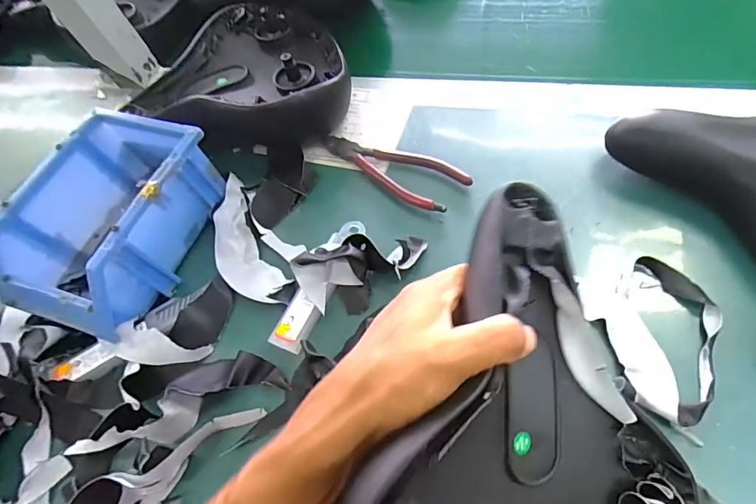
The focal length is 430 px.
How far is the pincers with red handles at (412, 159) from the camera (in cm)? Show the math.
Edge pixels: (322, 142), (472, 185)
Physical size ≈ 15.0 cm
Size in the image = √((472 - 322)² + (185 - 142)²) = 156 px
Depth = focal length × physical size / size in the image = 430 × 15.0 / 156 = 41.3 cm
